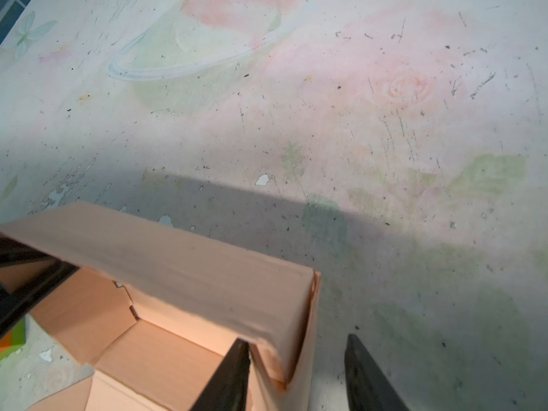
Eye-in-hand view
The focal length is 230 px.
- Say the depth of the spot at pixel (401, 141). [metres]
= 0.180
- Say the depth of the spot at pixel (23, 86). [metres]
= 0.390
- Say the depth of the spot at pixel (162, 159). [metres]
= 0.253
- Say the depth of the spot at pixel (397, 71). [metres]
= 0.203
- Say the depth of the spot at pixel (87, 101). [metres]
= 0.328
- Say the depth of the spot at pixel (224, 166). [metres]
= 0.225
